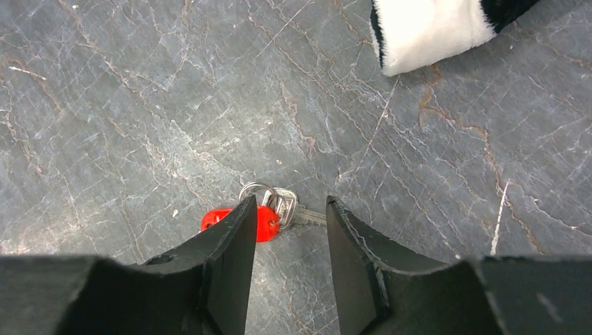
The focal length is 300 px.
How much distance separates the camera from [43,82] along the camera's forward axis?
0.215 meters

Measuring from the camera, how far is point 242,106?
19.1cm

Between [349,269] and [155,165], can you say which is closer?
[349,269]

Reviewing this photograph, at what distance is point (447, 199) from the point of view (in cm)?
16.9

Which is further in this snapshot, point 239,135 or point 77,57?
point 77,57

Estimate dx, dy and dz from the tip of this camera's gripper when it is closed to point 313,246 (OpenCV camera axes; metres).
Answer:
(0.013, 0.029, 0.029)

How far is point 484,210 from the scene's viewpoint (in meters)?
0.166

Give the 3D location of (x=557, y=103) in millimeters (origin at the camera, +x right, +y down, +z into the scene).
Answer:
(144, -36, 164)

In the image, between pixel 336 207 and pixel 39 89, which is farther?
pixel 39 89

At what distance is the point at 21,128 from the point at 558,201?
0.345 metres

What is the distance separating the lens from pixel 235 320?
0.091m

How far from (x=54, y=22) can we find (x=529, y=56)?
31.3 cm

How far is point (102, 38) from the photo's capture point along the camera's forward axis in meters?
0.211

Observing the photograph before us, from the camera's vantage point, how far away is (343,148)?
0.589ft

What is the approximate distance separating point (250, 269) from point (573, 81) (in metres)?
0.196

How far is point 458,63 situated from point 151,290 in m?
0.191

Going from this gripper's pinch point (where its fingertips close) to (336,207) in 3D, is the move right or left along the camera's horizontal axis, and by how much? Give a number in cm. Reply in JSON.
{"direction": "right", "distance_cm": 1.9}

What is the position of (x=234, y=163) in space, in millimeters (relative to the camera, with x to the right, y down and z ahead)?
(-38, -3, 189)

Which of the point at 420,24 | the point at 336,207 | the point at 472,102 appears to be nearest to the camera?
the point at 336,207

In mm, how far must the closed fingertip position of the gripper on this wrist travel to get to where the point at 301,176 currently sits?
35

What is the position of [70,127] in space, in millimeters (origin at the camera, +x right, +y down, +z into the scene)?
(-157, -29, 209)

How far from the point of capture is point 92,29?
21.2 cm

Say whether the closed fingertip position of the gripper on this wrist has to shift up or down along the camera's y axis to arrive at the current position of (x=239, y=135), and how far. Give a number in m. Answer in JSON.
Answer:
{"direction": "up", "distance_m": 0.037}

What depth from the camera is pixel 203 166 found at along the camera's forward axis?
0.192 meters

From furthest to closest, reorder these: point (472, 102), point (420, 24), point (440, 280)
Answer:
1. point (472, 102)
2. point (420, 24)
3. point (440, 280)

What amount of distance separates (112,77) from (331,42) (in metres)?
0.151

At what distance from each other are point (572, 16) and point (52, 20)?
0.335 m
